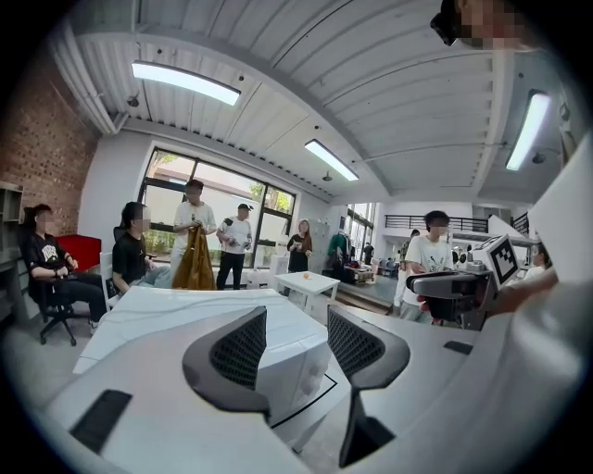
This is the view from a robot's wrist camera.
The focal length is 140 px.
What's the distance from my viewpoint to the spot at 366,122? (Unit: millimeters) Along the camera's viewing axis, the spot at 366,122 is 1455 millimeters out.
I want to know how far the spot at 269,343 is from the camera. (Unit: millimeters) Measured from the camera, the spot at 269,343 is 222 millimeters away.
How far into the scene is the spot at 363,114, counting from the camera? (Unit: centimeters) The estimated depth of the spot at 363,114 from the camera is 133.4 centimeters.
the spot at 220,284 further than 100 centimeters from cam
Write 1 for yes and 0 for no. 1
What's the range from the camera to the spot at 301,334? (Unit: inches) The distance from the camera to the spot at 301,334 is 10.4 inches.
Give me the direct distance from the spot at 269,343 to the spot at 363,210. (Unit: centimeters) Measured in 3D, the distance from the spot at 269,343 to the spot at 363,210 is 650.7 centimeters.
